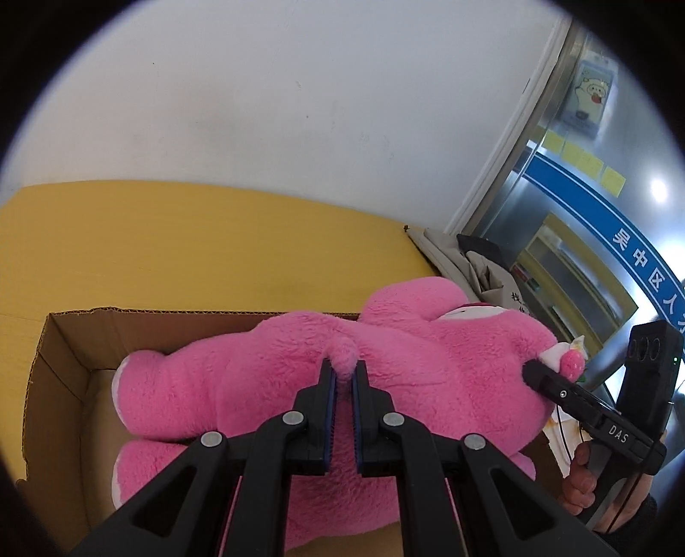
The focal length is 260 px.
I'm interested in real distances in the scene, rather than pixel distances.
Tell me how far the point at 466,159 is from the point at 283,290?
0.667 metres

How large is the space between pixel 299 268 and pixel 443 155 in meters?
0.546

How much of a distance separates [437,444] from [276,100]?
23.74 inches

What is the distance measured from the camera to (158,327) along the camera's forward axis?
16.3cm

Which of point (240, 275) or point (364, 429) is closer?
point (364, 429)

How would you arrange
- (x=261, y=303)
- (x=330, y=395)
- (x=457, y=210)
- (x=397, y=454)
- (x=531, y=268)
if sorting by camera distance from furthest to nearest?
(x=457, y=210)
(x=531, y=268)
(x=261, y=303)
(x=330, y=395)
(x=397, y=454)

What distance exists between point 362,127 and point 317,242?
12.40 inches

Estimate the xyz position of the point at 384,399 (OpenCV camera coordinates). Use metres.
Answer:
(0.015, 0.038, 0.092)

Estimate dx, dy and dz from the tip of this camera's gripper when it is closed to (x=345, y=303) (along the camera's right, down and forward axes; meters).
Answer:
(0.002, -0.024, 0.246)

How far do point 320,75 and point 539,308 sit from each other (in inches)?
33.43

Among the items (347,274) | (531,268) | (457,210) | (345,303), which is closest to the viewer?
(345,303)

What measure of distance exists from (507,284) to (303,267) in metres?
0.545

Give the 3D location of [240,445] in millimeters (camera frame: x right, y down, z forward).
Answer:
(-32, 45, 66)

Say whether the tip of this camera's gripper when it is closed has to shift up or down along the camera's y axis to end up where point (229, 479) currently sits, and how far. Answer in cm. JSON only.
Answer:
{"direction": "down", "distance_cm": 1.8}

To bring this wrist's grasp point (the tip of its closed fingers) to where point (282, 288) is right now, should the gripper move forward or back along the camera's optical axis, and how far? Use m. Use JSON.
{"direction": "forward", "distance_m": 0.216}

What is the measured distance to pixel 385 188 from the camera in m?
0.662

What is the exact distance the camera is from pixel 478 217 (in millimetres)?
790

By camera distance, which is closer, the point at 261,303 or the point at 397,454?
the point at 397,454

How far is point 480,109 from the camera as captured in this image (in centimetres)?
52.7

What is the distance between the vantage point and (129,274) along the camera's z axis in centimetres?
24.7

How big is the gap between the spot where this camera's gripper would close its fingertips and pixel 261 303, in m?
0.210

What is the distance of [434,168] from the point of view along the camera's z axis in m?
0.649

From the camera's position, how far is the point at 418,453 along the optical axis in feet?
0.200

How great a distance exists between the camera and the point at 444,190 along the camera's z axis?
71.3 centimetres

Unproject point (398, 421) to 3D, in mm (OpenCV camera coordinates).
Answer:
(17, 40, 76)

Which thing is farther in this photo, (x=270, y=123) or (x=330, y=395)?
(x=270, y=123)

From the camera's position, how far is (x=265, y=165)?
530 mm
